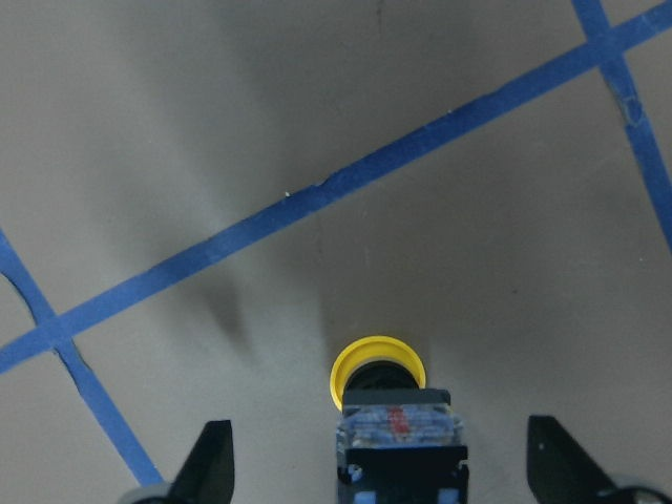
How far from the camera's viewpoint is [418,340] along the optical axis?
0.204m

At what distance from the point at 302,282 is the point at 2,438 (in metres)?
0.144

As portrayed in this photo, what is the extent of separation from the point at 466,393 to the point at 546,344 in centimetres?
3.9

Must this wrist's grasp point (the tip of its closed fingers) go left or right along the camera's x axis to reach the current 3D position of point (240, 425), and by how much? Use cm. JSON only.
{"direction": "left", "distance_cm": 5.4}

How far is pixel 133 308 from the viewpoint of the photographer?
0.647ft

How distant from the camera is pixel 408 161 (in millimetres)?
191

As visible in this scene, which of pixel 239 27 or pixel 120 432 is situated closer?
pixel 239 27

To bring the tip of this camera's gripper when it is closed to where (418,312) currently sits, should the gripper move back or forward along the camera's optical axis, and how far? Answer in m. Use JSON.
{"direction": "forward", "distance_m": 0.041}

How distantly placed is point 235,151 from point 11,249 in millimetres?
97

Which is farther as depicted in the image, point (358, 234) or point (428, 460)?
point (358, 234)

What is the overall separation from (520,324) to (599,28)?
0.119 m

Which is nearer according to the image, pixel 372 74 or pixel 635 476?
pixel 372 74

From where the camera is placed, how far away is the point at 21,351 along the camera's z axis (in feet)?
0.653

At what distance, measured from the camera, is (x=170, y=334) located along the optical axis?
200 mm

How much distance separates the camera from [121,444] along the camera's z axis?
0.680ft

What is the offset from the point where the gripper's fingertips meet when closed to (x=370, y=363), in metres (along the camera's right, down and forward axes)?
(0.000, -0.015, 0.028)

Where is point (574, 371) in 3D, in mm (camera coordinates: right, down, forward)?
(101, 50, 208)

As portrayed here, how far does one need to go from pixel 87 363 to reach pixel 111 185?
0.245 ft

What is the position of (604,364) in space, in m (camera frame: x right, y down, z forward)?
(0.114, 0.048, 0.208)

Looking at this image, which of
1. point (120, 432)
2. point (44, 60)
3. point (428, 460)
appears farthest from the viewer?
point (120, 432)

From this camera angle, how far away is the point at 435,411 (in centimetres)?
14.4

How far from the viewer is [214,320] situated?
20.0 cm

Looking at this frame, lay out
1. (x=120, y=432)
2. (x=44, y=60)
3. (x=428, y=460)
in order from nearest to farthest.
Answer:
(x=428, y=460) < (x=44, y=60) < (x=120, y=432)

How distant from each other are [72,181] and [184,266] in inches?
2.09

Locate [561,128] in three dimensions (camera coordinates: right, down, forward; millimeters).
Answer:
(87, -49, 191)

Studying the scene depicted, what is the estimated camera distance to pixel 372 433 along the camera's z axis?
0.443 ft

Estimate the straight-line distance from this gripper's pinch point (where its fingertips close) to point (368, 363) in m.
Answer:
0.033
